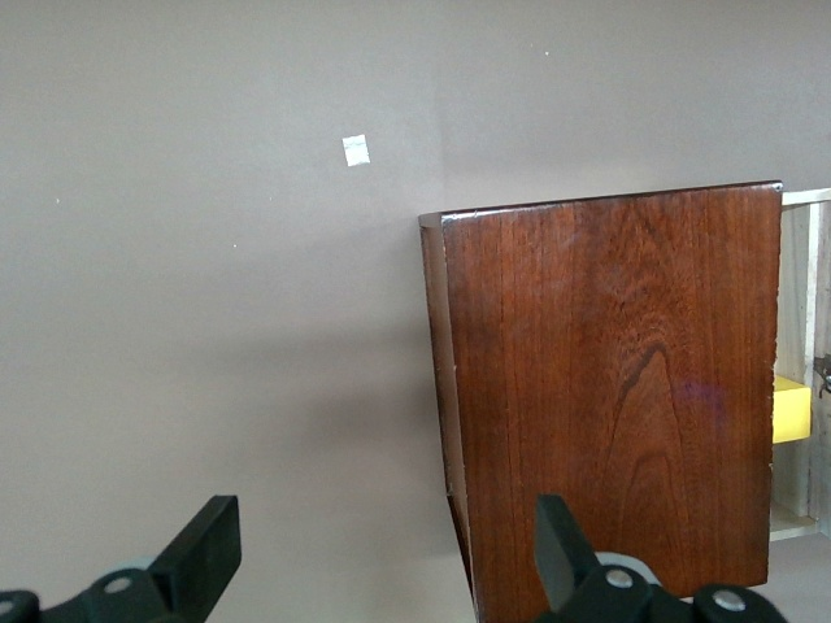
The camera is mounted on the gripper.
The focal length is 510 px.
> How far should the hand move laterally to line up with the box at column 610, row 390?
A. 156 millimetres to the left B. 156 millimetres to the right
B
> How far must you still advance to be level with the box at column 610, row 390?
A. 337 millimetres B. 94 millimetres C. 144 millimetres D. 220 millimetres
D
